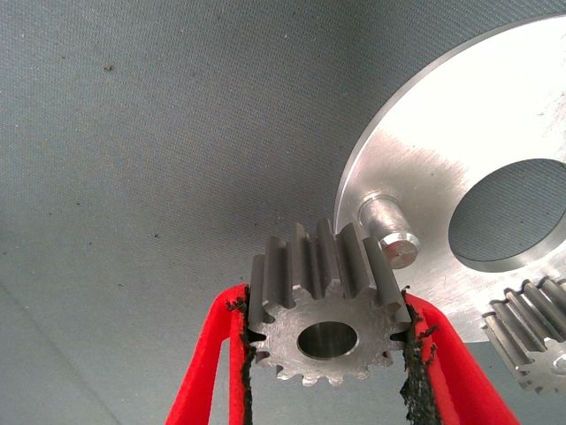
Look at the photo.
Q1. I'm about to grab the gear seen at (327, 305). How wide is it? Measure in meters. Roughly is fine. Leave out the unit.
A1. 0.04

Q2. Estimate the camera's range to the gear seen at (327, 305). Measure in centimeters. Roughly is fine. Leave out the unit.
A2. 8

